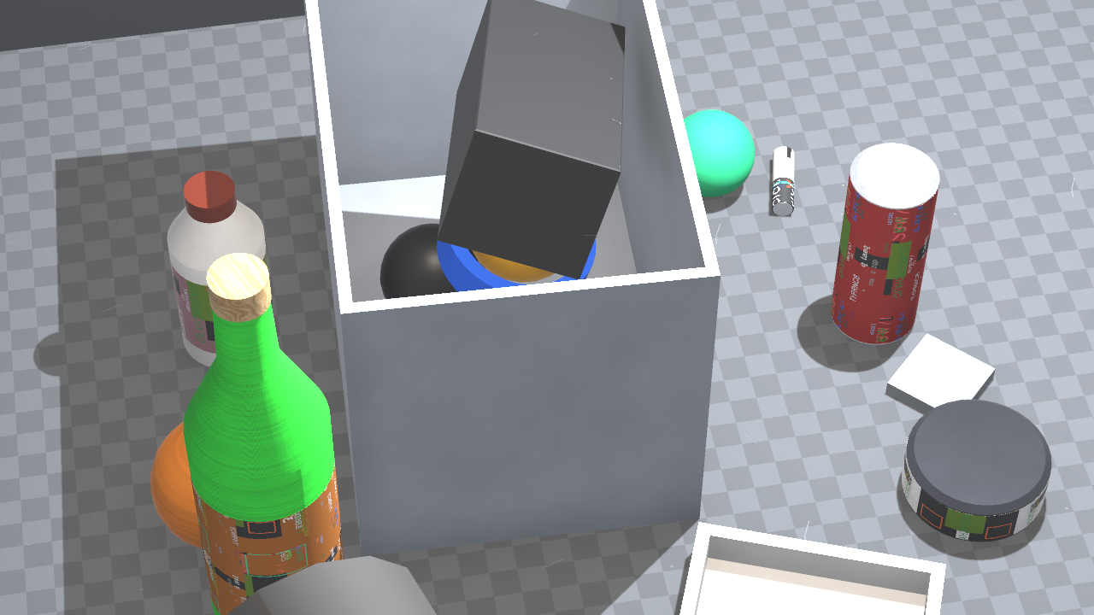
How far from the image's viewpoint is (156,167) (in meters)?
1.706

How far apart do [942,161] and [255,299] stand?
626 mm

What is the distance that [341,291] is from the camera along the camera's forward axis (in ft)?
4.422

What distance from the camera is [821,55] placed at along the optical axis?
5.829ft

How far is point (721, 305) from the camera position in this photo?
5.352 feet

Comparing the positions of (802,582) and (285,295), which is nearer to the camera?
(802,582)

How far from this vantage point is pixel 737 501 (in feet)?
5.029

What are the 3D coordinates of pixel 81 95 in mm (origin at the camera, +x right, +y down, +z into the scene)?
(-315, -144, 1749)

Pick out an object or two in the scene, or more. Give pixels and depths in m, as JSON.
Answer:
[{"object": "ball", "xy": [720, 151], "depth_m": 1.649}, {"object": "tile", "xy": [938, 376], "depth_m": 1.583}]

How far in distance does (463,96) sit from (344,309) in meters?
0.217

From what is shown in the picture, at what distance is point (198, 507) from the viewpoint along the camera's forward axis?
53.68 inches

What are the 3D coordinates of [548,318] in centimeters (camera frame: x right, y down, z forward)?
(0.1, 0.6, 136.4)

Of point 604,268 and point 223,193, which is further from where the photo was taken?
point 604,268

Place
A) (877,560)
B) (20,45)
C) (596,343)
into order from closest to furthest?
(596,343)
(877,560)
(20,45)

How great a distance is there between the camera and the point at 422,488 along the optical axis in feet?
4.802

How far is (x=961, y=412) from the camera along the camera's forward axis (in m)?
1.533

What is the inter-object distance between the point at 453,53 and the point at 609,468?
0.303 m

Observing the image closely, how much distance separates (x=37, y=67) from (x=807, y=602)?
66.2 cm
